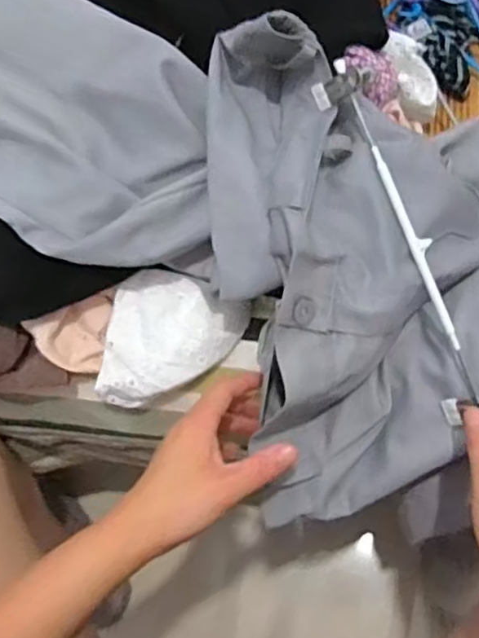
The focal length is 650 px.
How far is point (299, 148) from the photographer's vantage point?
48.2cm

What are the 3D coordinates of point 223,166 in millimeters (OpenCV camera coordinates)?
(-11, -116, 478)

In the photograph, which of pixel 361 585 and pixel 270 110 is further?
pixel 361 585

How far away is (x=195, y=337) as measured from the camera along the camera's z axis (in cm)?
55.7

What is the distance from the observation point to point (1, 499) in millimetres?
576

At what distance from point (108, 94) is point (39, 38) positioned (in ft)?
0.257

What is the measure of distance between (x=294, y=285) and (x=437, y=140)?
19.1 centimetres

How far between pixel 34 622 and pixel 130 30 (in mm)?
413

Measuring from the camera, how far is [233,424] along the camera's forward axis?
54.4 cm

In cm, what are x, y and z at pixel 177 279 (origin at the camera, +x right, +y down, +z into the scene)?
(-5.1, -3.7, 56.1)

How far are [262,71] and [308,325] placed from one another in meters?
0.213

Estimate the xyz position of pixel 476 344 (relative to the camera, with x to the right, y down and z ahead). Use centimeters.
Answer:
(18.7, 1.8, 50.0)

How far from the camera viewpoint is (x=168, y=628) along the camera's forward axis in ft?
2.962

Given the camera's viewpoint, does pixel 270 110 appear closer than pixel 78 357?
Yes

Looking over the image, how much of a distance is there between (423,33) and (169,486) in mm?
493

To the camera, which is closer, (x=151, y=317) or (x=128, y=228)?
(x=128, y=228)

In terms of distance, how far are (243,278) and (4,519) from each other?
0.916 ft

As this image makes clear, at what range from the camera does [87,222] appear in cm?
52.4

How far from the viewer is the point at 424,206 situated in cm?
48.3

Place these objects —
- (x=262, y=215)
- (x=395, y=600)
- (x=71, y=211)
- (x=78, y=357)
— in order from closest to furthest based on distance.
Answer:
1. (x=262, y=215)
2. (x=71, y=211)
3. (x=78, y=357)
4. (x=395, y=600)

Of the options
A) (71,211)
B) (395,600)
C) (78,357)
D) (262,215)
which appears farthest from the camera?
(395,600)

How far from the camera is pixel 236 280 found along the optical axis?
497mm

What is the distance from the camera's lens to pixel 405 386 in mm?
526
